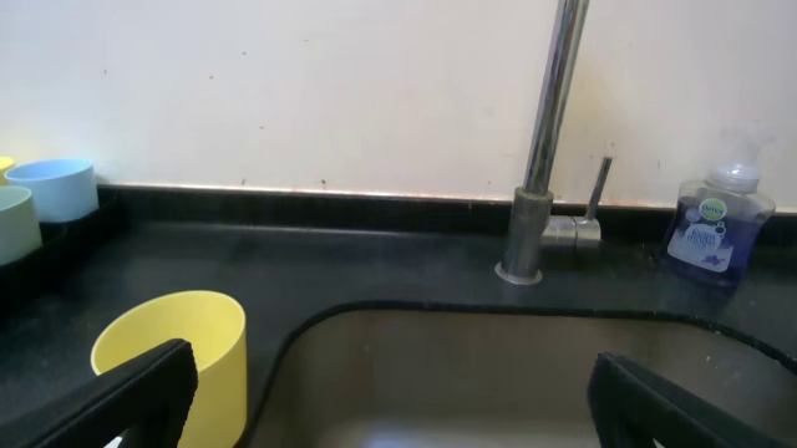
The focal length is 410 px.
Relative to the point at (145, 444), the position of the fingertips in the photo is higher.
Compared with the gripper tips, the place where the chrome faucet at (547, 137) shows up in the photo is higher.
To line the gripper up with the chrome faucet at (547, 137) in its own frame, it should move 5in to the right and 1in down.
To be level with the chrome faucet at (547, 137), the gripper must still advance 11in.
